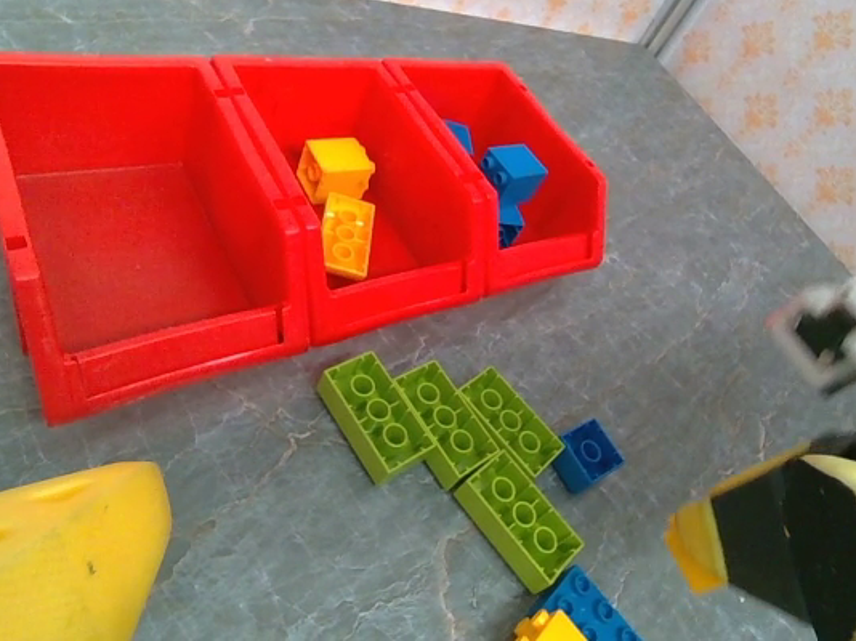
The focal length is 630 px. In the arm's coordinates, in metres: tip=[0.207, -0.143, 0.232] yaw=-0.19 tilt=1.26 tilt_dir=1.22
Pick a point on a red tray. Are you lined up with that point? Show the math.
Red tray: at (167, 338)
Spot straight below the gripper: below the picture
Gap right in the picture ≈ -0.068 m
Gap up in the picture ≈ 0.132 m
Picture right, in the arm's axes = (cos(yaw), sin(yaw)) = (cos(-0.19), sin(-0.19)) = (0.982, -0.189)
Picture up, in the arm's axes = (-sin(yaw), cos(yaw)) = (0.189, 0.982)
Move = gap right * picture right + gap up * picture up = -0.068 * (0.982, -0.189) + 0.132 * (0.189, 0.982) = (-0.042, 0.142) m
Target = tip + move = (0.207, -0.143) + (-0.042, 0.142) = (0.165, -0.001) m
Length of the move = sqrt((-0.042)^2 + 0.142^2) = 0.148 m
Lined up (within 0.02 m)? 0.148 >= 0.02, so no
